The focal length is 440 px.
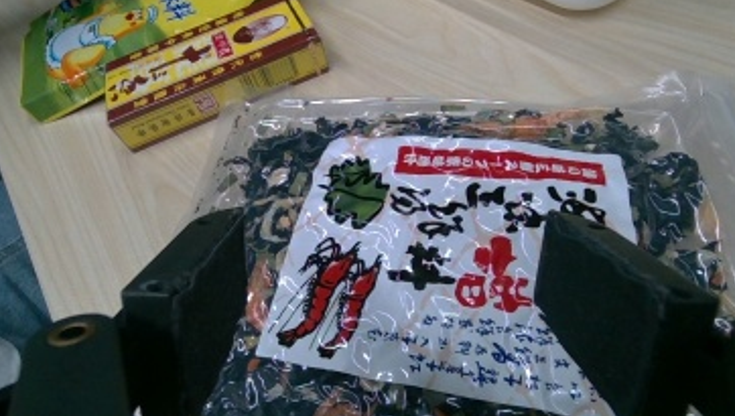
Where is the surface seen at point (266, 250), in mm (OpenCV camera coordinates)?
(-39, 17, 171)

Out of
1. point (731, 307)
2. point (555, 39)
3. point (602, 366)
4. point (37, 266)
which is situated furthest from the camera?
point (555, 39)

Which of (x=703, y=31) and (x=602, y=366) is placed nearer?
(x=602, y=366)

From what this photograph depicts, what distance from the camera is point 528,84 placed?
217mm

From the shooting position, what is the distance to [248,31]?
24.5 centimetres

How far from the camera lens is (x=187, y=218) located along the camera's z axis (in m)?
0.206

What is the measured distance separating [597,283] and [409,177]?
0.337ft

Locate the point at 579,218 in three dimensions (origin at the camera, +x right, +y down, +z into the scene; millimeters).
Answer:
(44, 2, 94)

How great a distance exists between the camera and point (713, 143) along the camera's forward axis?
177 millimetres

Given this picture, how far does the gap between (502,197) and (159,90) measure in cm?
18.2

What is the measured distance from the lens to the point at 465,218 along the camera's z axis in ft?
0.529

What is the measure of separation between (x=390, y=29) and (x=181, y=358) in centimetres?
23.8

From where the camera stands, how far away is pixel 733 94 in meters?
0.189

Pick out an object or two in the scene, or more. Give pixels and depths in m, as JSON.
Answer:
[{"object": "bag", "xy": [468, 234], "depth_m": 0.157}]

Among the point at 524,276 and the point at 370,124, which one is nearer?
the point at 524,276

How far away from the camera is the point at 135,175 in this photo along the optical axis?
9.04 inches

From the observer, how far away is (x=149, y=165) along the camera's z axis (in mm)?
232

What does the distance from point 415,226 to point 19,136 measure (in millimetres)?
265
